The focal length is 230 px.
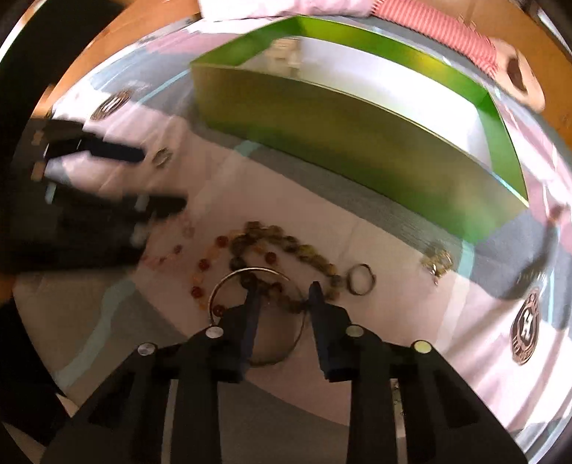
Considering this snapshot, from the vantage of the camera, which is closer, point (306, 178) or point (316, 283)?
point (316, 283)

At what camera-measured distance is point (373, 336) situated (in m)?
0.075

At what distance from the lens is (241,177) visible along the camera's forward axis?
0.171m

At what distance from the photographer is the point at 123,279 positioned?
0.133 metres

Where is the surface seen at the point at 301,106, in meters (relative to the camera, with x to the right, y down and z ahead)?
(0.010, -0.081, 0.131)

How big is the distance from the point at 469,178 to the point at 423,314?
9.5cm

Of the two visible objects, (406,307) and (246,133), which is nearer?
(406,307)

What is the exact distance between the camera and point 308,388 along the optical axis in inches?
4.40

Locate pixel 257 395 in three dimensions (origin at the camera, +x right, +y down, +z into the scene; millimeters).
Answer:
(-17, 97, 109)

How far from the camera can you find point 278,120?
5.95 inches

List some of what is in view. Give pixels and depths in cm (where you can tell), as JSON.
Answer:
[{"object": "small dark ring", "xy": [360, 279]}, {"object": "gold charm", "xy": [438, 263], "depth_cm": 14.2}, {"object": "silver bangle", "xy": [229, 287]}, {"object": "brown bead bracelet", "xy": [284, 246]}]

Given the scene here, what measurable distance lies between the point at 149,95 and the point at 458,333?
0.429 meters

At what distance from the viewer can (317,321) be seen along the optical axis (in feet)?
0.301

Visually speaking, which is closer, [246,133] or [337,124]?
[337,124]

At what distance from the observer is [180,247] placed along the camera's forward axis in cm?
14.6

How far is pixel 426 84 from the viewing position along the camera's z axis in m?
0.208

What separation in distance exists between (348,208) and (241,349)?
0.123 metres

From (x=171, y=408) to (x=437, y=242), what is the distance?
0.224 meters
